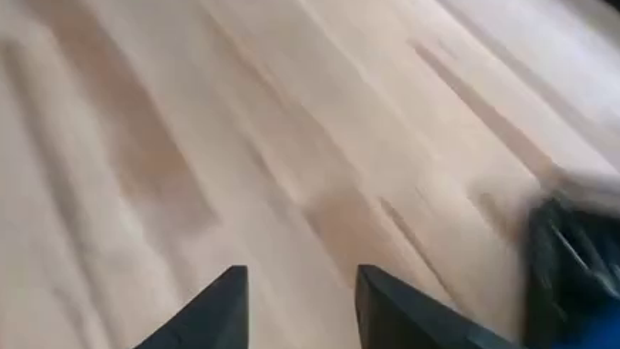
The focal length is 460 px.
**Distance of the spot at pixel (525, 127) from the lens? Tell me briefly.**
About 0.305 m.

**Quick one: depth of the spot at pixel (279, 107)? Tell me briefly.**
0.311 m from the camera.

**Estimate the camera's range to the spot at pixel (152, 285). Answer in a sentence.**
It's 0.252 m away.

